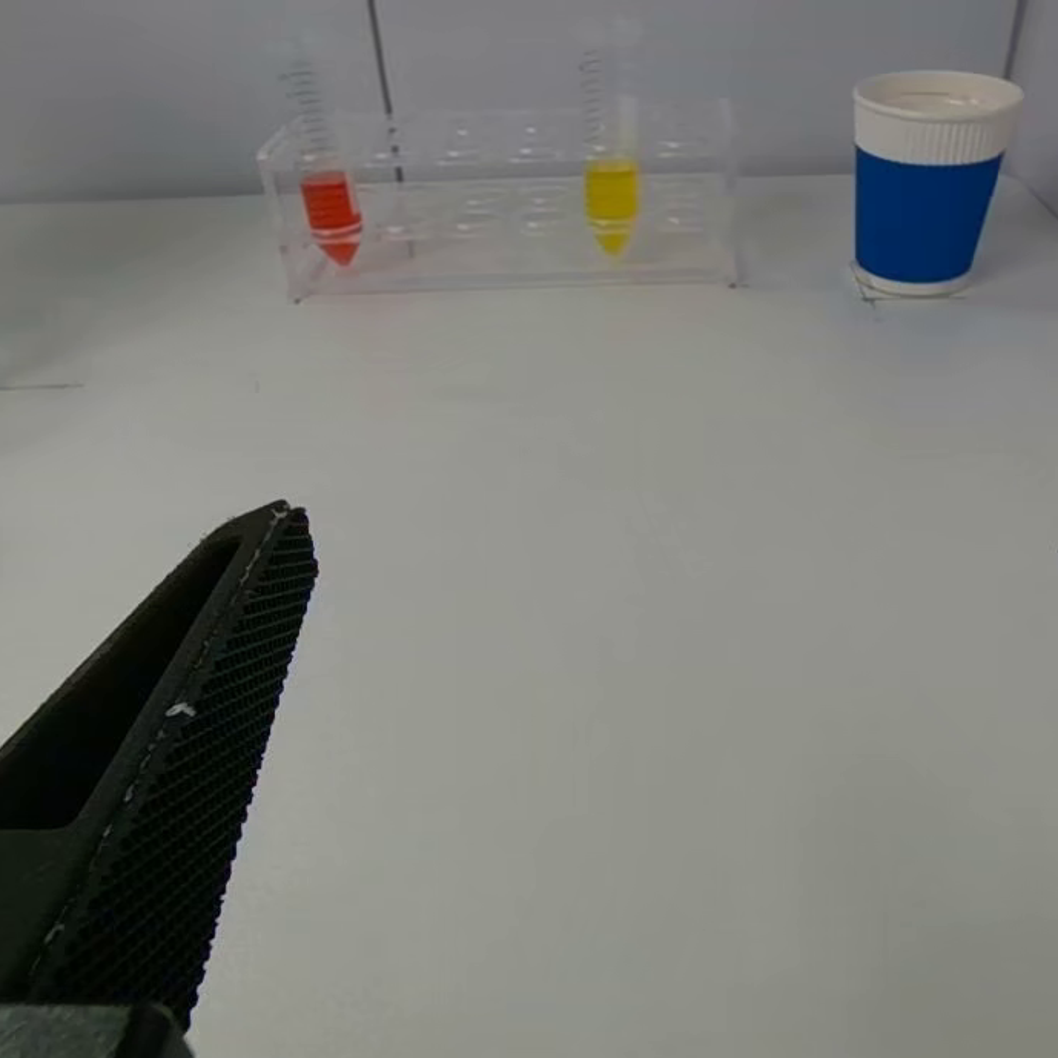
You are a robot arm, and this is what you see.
the blue paper cup width (inches)	2.5
the blue paper cup major axis length (inches)	4.2
camera depth of the blue paper cup (inches)	17.3
